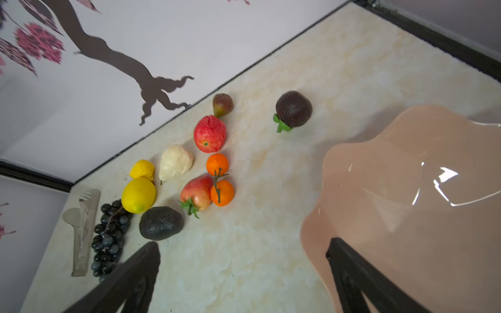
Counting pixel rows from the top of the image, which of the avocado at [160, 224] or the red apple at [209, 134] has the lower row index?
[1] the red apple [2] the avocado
[1] the red apple
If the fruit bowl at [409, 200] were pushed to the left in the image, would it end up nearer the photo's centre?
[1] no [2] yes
[2] yes
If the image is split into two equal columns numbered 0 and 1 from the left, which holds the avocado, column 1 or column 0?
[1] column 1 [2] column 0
[2] column 0
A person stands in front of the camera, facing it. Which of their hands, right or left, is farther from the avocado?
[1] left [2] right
[1] left
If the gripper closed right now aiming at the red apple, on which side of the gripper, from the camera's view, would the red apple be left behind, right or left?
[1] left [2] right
[1] left
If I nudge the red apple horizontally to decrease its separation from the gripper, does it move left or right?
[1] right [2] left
[1] right
